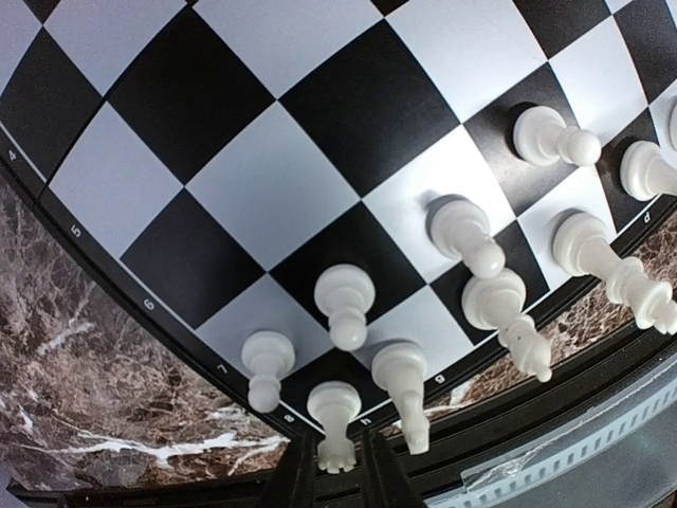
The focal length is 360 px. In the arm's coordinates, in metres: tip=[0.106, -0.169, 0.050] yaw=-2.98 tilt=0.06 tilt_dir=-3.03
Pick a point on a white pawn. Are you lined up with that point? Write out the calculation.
White pawn: at (544, 138)
Where the gripper would land: (334, 404)
Error right in the picture ≈ 0.052 m
Error up in the picture ≈ 0.082 m
Picture right, in the arm's axes = (cos(yaw), sin(yaw)) = (cos(-2.98), sin(-2.98)) = (-0.987, -0.161)
Picture up, in the arm's axes = (-sin(yaw), cos(yaw)) = (0.161, -0.987)
Move = error right × picture right + error up × picture up = 0.052 × (-0.987, -0.161) + 0.082 × (0.161, -0.987) = (-0.038, -0.089) m
Goal = tip + move = (0.106, -0.169) + (-0.038, -0.089) = (0.068, -0.258) m
Distance to move = √((-0.038)² + (-0.089)²) = 0.097 m
Lined up (within 0.02 m)? 0.097 ≥ 0.02, so no
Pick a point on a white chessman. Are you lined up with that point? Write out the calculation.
White chessman: at (582, 249)
Where the gripper would land: (334, 404)
Error right in the picture ≈ 0.070 m
Error up in the picture ≈ 0.052 m
Picture right, in the arm's axes = (cos(yaw), sin(yaw)) = (cos(-2.98), sin(-2.98)) = (-0.987, -0.161)
Picture up, in the arm's axes = (-sin(yaw), cos(yaw)) = (0.161, -0.987)
Move = error right × picture right + error up × picture up = 0.070 × (-0.987, -0.161) + 0.052 × (0.161, -0.987) = (-0.061, -0.063) m
Goal = tip + move = (0.106, -0.169) + (-0.061, -0.063) = (0.045, -0.232) m
Distance to move = √((-0.061)² + (-0.063)²) = 0.088 m
Lined up (within 0.02 m)? 0.088 ≥ 0.02, so no
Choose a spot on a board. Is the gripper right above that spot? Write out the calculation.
Board: at (217, 150)
Where the gripper would land: (334, 404)
Error right in the picture ≈ -0.026 m
Error up in the picture ≈ 0.077 m
Picture right, in the arm's axes = (cos(yaw), sin(yaw)) = (cos(-2.98), sin(-2.98)) = (-0.987, -0.161)
Picture up, in the arm's axes = (-sin(yaw), cos(yaw)) = (0.161, -0.987)
Move = error right × picture right + error up × picture up = -0.026 × (-0.987, -0.161) + 0.077 × (0.161, -0.987) = (0.038, -0.072) m
Goal = tip + move = (0.106, -0.169) + (0.038, -0.072) = (0.144, -0.241) m
Distance to move = √(0.038² + (-0.072)²) = 0.081 m
Lined up (within 0.02 m)? 0.081 ≥ 0.02, so no
